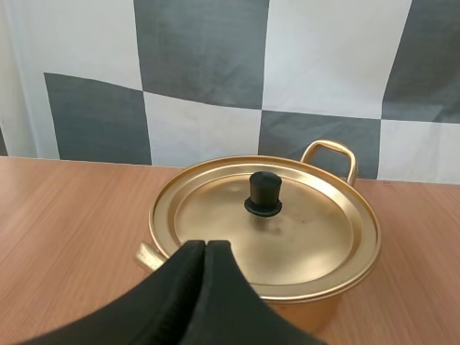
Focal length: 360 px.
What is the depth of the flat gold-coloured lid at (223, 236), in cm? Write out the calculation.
Physical size ≈ 17.8 cm
Opposite edges: (138, 252), (374, 210)
Size in the image = √((374 − 138)² + (252 − 210)²) = 240 px
Depth = focal length × physical size / size in the image = 360 × 17.8 / 240 = 26.7 cm
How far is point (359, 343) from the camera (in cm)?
25.9
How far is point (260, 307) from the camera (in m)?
0.07
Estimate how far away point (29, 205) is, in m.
0.37
